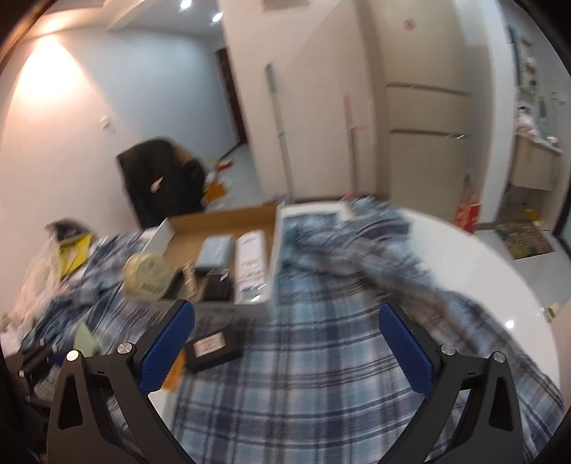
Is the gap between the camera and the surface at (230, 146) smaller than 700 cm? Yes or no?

Yes.

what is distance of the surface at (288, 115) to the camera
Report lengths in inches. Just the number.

55.2

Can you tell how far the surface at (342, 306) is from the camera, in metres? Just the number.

0.241

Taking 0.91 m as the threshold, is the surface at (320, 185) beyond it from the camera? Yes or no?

Yes.

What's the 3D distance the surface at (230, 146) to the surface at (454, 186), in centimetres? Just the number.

385.1

